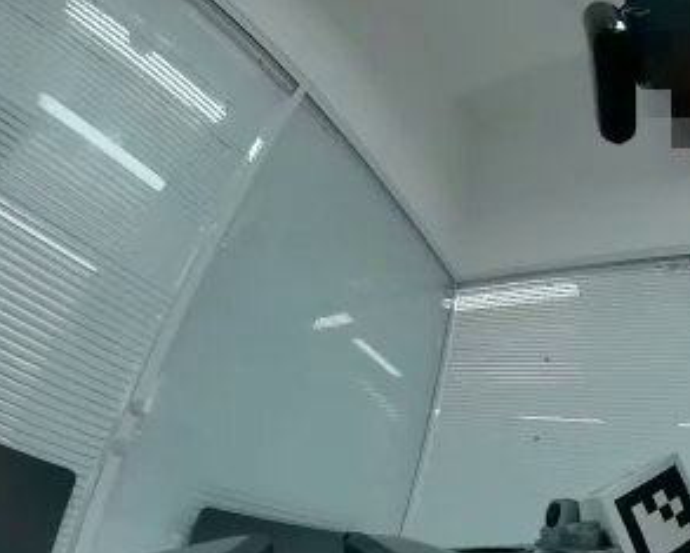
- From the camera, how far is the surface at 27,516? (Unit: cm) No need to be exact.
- 40 centimeters
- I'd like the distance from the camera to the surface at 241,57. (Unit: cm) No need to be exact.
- 113 centimeters
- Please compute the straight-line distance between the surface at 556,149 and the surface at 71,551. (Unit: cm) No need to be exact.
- 285 centimeters
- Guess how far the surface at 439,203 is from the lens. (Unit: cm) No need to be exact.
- 199 centimeters
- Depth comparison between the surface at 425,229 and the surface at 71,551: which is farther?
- the surface at 425,229
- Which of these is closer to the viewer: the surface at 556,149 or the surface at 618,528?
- the surface at 618,528
